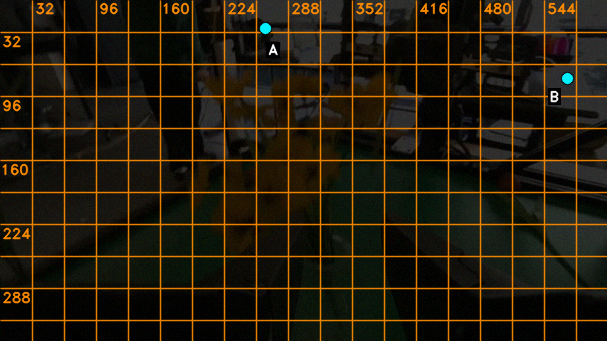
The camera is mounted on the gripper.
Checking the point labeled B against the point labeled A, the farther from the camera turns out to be the point labeled A.
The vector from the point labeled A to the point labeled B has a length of 2.361 metres.
